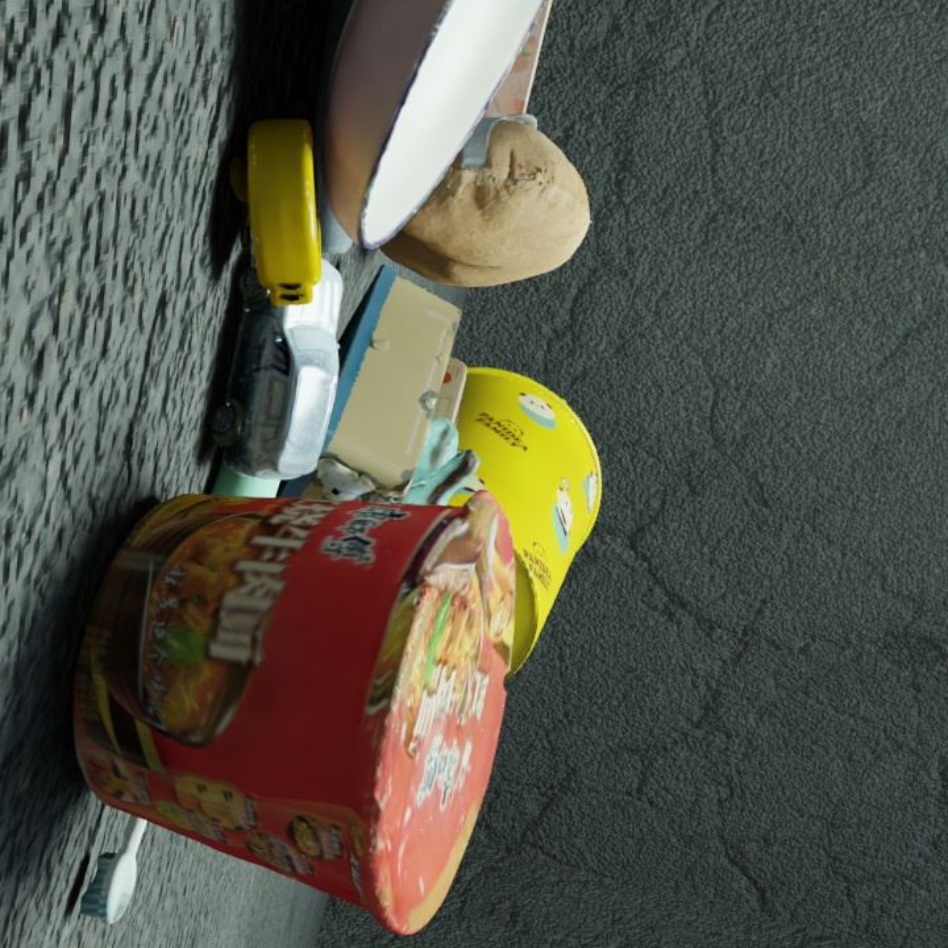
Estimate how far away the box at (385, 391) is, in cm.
67.4
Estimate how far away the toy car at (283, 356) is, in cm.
46.8
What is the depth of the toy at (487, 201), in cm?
77.1
